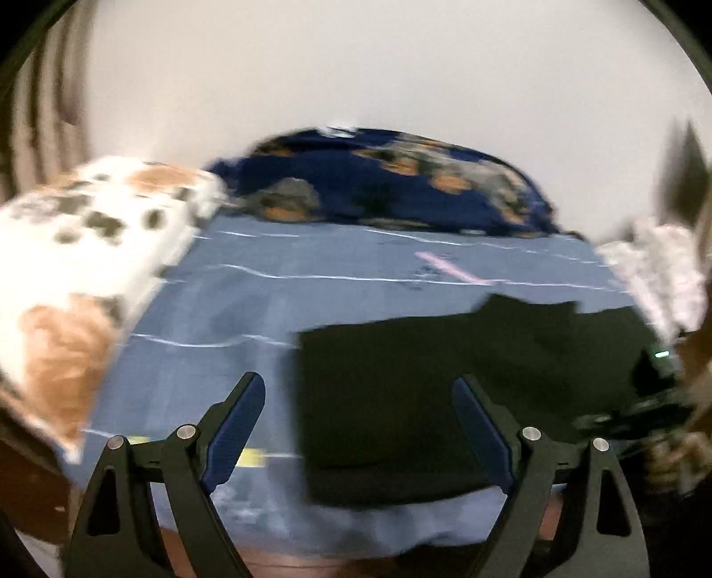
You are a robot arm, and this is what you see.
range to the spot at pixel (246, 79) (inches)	16.7
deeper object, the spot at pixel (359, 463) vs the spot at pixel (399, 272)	spot at pixel (399, 272)
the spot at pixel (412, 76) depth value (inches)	18.2
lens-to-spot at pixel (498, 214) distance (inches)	20.7
